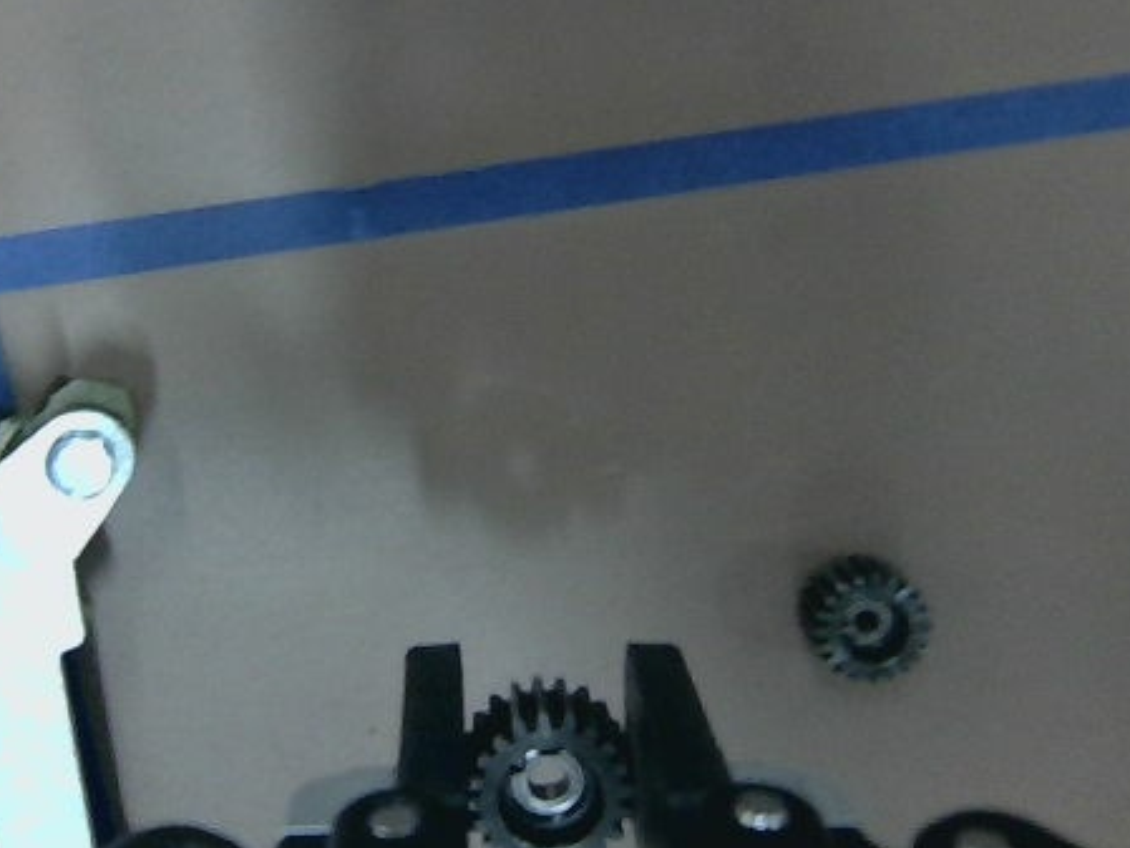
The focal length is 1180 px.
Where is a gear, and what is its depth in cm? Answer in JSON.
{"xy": [867, 622], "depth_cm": 20.5}
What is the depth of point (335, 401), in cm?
18.9
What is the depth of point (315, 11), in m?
0.181
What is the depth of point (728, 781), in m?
0.127
